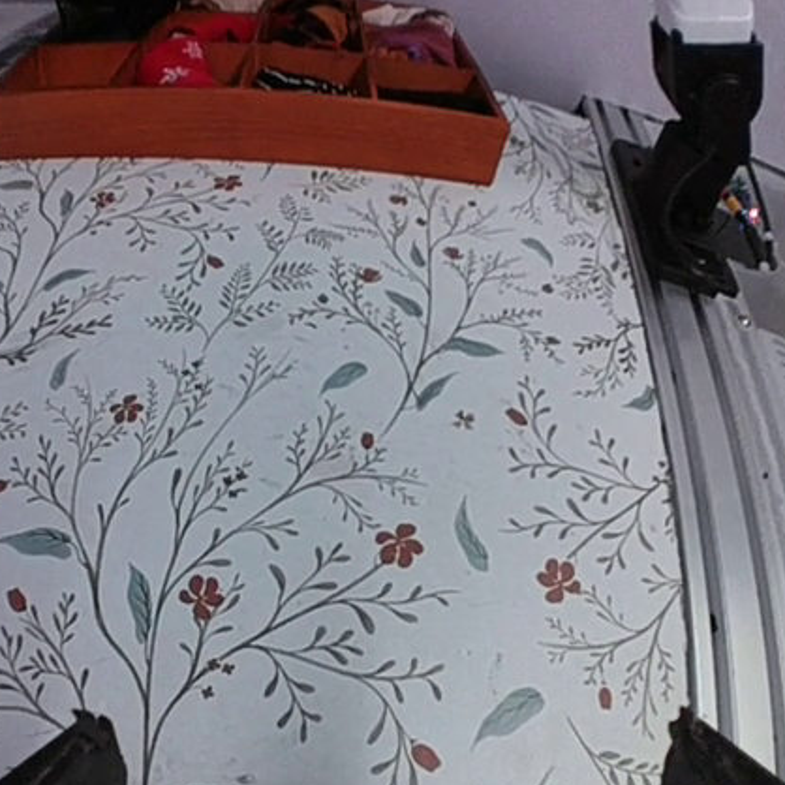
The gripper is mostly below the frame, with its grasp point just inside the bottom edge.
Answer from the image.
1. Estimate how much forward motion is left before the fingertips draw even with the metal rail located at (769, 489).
18.4 centimetres.
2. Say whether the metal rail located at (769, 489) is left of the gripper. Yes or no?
No.
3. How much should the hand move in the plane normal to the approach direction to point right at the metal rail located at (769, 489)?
Right: 19.2 centimetres, down: 5.7 centimetres.
